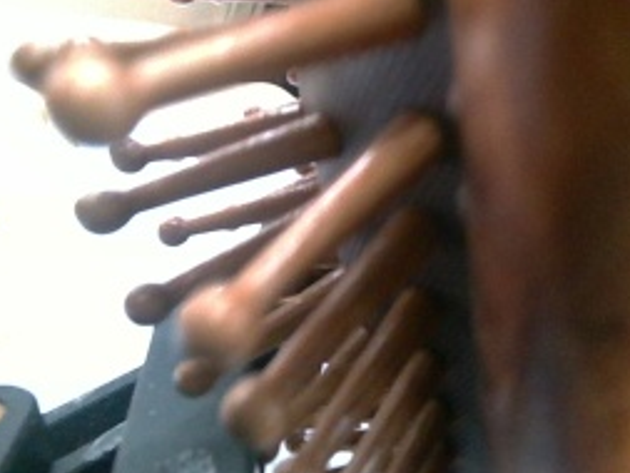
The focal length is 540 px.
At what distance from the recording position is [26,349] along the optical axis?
26.1cm

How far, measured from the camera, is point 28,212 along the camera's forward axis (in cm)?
21.4

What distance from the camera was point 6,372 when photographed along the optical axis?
0.25 metres

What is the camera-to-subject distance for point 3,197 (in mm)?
201

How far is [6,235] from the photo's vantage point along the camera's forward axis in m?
0.21

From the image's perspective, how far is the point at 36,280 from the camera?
245 millimetres
